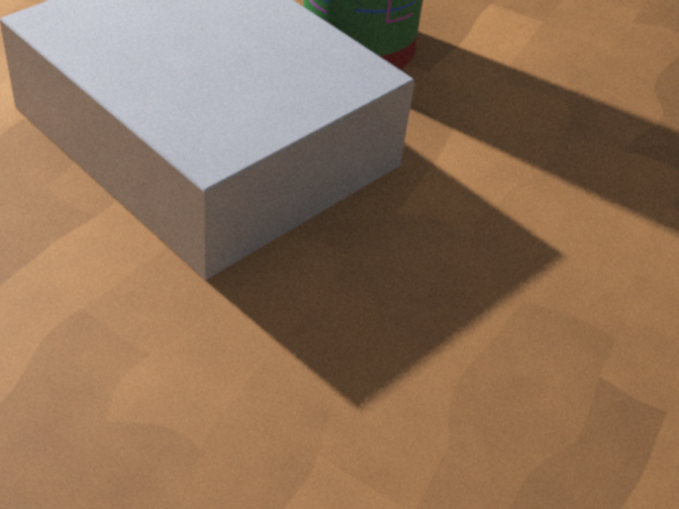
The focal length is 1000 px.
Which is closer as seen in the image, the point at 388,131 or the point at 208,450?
the point at 208,450

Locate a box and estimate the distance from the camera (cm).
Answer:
[209,112], 45.9 cm

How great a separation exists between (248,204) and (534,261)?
14.5 cm

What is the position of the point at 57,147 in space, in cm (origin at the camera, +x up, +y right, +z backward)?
(5.6, -14.7, -51.9)

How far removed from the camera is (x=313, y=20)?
0.52 m

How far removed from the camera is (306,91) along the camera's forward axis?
477 millimetres

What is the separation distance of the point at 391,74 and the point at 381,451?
0.625 feet

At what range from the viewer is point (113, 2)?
51.6 cm

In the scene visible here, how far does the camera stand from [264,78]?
0.48 metres

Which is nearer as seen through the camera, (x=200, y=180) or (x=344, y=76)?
(x=200, y=180)

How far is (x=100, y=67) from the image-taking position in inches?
18.76

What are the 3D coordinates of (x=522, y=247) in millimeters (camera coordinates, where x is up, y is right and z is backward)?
(3, 91, -496)

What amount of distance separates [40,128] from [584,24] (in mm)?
348

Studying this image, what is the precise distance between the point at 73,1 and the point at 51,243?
133 mm

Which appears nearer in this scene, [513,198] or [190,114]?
[190,114]

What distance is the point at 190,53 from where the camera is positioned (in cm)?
49.1

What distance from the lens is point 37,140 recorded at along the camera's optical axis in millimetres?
521

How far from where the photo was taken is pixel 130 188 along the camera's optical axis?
476 mm
